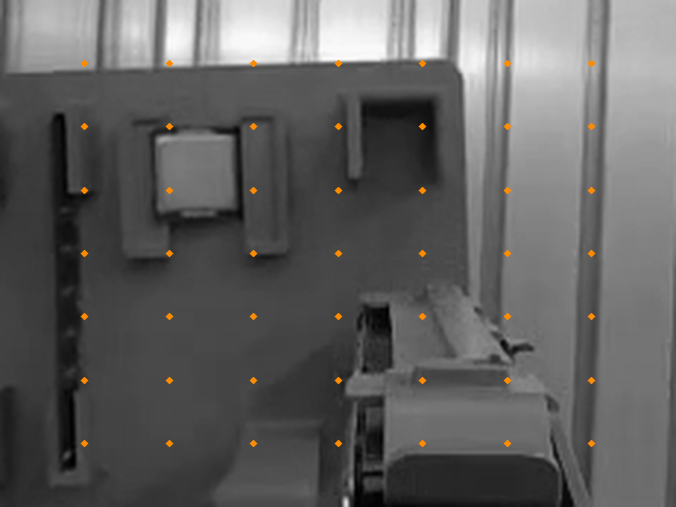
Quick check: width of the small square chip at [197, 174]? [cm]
3.2cm
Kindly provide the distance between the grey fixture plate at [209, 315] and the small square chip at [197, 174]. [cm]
5.6cm
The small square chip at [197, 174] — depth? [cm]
45.4cm
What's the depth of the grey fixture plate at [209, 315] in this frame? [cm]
46.2cm
